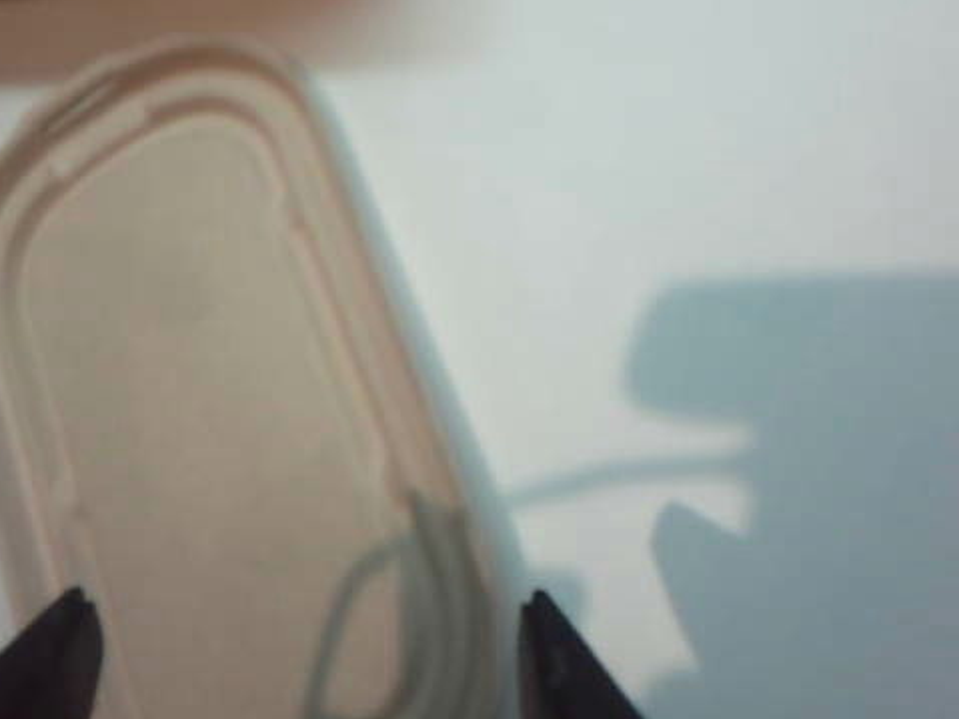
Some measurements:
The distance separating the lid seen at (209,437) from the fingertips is 0.128 m.
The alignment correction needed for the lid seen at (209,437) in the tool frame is 0.038 m left and 0.067 m down.
